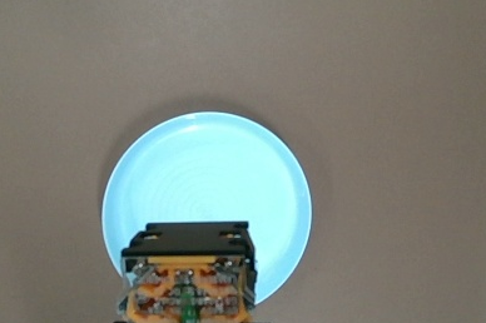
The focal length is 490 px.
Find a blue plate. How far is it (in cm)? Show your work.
Position in the image: (202, 165)
Opposite edges: (110, 178), (310, 223)
Apparent size = sqrt((310 - 110)**2 + (223 - 178)**2) = 205 px
Physical size ~ 18.2 cm
Depth = focal length * physical size / apparent size = 490 * 18.2 / 205 = 43.5 cm
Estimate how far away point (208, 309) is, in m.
0.13
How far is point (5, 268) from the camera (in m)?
0.43
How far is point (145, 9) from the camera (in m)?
0.41
